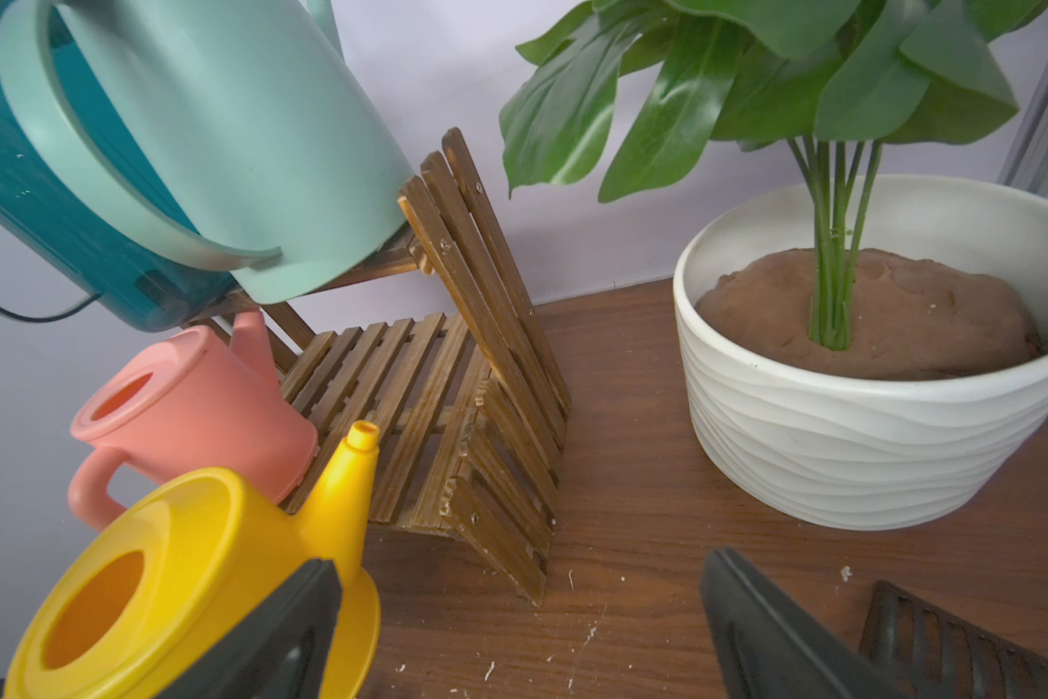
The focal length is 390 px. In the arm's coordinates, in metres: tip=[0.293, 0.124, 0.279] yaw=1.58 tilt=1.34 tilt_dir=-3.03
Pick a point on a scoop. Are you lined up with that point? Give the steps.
Scoop: at (927, 634)
Where the gripper would land if lowered vertically: below the picture
Gap right in the picture ≈ 0.160 m
Gap up in the picture ≈ 0.036 m
Picture right, in the arm's axes = (cos(yaw), sin(yaw)) = (cos(1.58), sin(1.58)) = (-0.009, 1.000)
Picture up, in the arm's axes = (-sin(yaw), cos(yaw)) = (-1.000, -0.009)
Move = gap right × picture right + gap up × picture up = 0.160 × (-0.009, 1.000) + 0.036 × (-1.000, -0.009) = (-0.037, 0.160) m
Goal = tip + move = (0.293, 0.124) + (-0.037, 0.160) = (0.256, 0.284) m
Distance to move = √((-0.037)² + 0.160²) = 0.164 m
Lined up (within 0.02 m)? 0.164 ≥ 0.02, so no
